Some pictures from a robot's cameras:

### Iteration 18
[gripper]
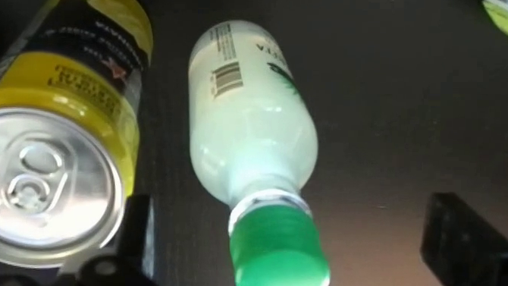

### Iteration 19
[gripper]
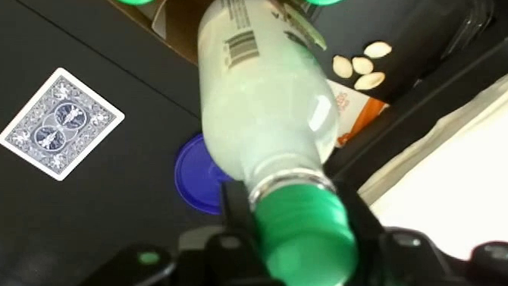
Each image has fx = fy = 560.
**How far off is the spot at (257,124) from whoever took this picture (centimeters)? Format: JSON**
{"estimate_cm": 18.7}

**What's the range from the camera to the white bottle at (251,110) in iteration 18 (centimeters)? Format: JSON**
{"estimate_cm": 19.6}

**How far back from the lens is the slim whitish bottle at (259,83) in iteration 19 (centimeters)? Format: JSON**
{"estimate_cm": 19.6}

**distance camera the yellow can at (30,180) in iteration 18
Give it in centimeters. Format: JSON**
{"estimate_cm": 15.8}

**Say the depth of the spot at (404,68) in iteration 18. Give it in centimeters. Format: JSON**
{"estimate_cm": 30.8}

